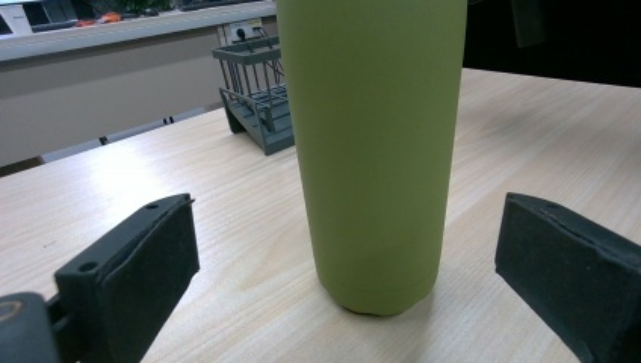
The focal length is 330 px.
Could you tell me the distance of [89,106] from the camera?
1.356 meters

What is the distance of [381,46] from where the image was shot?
10.1 cm

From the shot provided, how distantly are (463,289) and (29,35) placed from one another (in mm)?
1639

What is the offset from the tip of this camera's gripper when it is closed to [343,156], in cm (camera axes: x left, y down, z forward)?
(0.1, -1.7, 1.0)

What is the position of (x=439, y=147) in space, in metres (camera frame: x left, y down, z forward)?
(-0.046, -0.013, 0.127)

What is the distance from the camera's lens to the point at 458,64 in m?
0.117

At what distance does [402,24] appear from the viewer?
99 mm

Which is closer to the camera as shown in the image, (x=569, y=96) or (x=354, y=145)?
(x=354, y=145)

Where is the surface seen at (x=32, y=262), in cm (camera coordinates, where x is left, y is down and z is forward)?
(21.5, 6.0, 24.3)

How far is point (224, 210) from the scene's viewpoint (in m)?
0.274

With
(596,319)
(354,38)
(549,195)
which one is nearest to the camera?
(596,319)

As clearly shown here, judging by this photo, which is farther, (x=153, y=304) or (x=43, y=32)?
(x=43, y=32)

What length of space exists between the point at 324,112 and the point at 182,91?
5.384 feet

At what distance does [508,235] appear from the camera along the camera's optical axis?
3.36 inches

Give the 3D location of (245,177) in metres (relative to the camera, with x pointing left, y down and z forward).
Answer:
(0.073, -0.004, 0.320)

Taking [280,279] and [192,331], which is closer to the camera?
[192,331]

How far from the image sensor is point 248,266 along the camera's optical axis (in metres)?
0.215

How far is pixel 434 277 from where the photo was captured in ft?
0.580

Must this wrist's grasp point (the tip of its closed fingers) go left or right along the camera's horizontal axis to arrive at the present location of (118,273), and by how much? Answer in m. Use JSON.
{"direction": "left", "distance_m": 0.049}

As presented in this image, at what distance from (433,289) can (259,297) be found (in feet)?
0.329

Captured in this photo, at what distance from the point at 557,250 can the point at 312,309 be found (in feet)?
0.450

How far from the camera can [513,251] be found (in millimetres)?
84

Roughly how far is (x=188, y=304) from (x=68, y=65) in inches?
58.42

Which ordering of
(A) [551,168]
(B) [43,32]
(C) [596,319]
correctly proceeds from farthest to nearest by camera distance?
(B) [43,32] > (A) [551,168] > (C) [596,319]

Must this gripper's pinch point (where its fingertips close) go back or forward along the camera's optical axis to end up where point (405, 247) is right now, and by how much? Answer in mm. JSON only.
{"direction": "forward", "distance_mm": 33}

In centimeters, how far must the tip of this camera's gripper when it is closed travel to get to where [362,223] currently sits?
2.8

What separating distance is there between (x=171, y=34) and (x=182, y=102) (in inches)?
11.98
